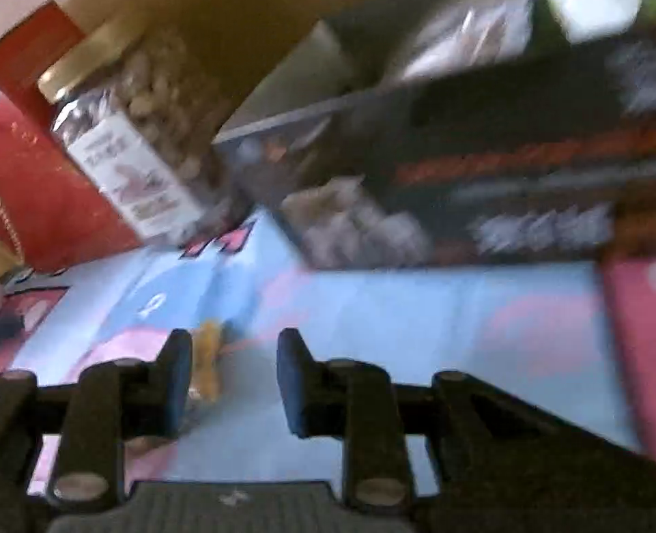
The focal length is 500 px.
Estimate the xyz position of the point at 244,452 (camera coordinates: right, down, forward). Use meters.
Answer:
(-0.030, 0.074, 0.188)

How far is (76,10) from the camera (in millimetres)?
369

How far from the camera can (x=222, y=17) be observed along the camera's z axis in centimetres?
35.2

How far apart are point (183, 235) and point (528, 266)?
0.232 meters

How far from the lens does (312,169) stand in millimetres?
192

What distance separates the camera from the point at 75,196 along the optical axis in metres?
0.351

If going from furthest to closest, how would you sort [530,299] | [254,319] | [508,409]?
[254,319], [530,299], [508,409]

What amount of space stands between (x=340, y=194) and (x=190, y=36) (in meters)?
0.261

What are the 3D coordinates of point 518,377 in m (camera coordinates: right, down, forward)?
(0.062, 0.036, 0.153)

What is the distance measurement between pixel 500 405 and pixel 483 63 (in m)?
0.093

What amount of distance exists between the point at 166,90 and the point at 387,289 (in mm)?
184

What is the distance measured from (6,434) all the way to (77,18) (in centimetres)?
43.3

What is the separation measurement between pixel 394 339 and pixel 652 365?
0.097 metres

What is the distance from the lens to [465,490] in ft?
0.197

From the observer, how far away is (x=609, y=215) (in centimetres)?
14.6

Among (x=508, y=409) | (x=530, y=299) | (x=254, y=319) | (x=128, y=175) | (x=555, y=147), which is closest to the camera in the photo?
(x=508, y=409)

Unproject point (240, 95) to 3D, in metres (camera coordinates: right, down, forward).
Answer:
(-0.070, -0.140, 0.397)

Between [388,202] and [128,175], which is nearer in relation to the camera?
[388,202]

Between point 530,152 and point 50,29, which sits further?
point 50,29

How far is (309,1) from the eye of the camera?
1.077ft

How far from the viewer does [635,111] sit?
11.6 centimetres

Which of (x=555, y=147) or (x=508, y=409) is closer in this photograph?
(x=508, y=409)

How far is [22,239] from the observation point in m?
0.415
